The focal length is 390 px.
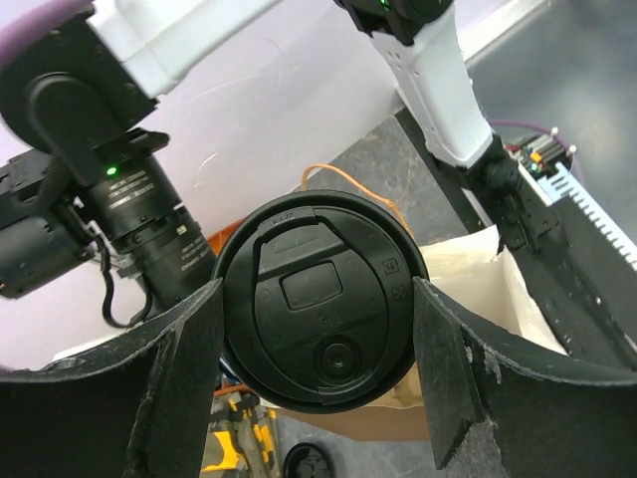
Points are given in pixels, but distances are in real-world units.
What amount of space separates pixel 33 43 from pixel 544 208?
21.97 inches

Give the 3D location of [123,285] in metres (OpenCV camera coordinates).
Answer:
(-0.474, 0.106, 0.916)

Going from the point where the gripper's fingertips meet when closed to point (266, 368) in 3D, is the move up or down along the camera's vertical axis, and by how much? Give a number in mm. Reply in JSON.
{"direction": "down", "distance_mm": 27}

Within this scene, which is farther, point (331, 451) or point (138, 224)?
point (331, 451)

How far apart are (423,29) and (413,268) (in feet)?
0.82

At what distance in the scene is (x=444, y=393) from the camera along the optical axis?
0.11 m

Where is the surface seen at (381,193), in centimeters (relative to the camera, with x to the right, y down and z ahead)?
(10.4, -8.5, 70.7)

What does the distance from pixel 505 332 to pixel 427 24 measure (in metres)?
0.29

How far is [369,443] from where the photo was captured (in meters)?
0.57

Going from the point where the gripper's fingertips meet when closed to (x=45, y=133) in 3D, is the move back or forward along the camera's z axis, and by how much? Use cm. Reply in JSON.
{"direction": "forward", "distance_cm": 4.3}

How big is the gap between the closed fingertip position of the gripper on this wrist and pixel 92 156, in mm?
154

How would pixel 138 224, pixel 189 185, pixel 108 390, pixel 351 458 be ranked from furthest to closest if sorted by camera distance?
pixel 189 185 → pixel 351 458 → pixel 138 224 → pixel 108 390

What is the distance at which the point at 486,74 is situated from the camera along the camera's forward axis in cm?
66.3

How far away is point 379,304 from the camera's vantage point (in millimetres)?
140

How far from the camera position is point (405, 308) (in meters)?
0.14

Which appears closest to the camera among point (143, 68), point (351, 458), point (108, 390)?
point (108, 390)

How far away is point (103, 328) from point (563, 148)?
2.976 feet

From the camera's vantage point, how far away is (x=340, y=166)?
78.6 cm

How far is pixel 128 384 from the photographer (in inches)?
2.86

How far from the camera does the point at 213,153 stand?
0.77 m

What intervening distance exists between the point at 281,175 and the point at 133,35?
0.66m

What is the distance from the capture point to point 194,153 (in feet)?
2.47

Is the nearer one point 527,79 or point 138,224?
point 138,224

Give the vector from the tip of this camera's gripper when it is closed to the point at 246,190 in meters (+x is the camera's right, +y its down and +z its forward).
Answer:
(-0.172, -0.130, 0.721)

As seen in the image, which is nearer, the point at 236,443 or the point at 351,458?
the point at 351,458

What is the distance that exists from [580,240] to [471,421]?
0.50m

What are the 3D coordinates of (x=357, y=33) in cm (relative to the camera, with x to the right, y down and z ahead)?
(5.6, -34.6, 64.8)
